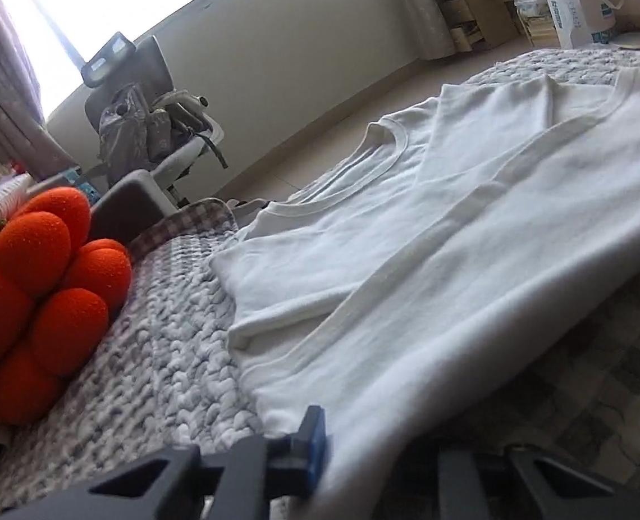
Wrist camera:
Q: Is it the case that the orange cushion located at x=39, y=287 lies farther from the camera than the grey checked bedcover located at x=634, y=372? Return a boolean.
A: true
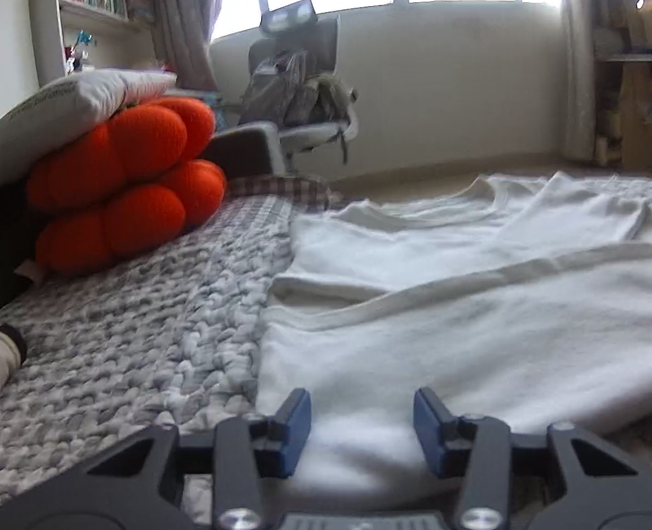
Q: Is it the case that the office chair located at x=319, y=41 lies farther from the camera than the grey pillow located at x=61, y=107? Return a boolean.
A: true
